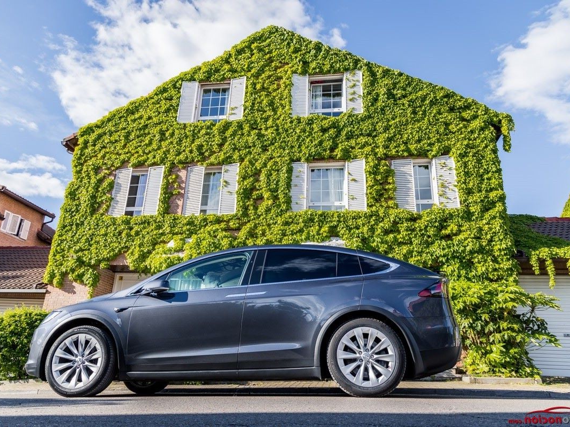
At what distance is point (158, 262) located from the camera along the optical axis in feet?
39.8

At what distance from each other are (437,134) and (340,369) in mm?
10161

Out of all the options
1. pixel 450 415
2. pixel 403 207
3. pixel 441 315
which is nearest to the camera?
pixel 450 415

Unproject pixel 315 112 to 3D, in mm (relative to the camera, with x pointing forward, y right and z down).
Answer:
(14024, 978, -3256)

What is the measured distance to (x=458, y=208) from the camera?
11.8m

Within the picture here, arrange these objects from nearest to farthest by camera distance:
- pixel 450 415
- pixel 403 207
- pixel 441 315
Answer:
pixel 450 415 → pixel 441 315 → pixel 403 207

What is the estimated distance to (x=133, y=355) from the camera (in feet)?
15.2

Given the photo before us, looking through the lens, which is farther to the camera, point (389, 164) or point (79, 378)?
point (389, 164)

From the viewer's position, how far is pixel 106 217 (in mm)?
13315

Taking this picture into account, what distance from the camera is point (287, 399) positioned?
4.58 metres

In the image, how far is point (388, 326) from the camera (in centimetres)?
448

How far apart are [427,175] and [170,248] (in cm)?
780

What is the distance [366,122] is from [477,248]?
4873 mm

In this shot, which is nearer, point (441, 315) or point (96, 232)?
point (441, 315)

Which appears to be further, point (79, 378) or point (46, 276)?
point (46, 276)

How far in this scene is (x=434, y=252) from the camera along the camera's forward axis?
1140cm

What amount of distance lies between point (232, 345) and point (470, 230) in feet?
29.4

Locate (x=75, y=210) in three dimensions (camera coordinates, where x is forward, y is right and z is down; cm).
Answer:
(1357, -669, -9)

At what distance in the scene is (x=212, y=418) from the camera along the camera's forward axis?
351 cm

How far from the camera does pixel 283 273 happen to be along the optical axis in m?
4.88

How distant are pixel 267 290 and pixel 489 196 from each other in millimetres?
9222

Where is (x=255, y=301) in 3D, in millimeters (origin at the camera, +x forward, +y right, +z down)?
(4633, -317, 948)

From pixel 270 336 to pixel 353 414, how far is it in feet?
4.05
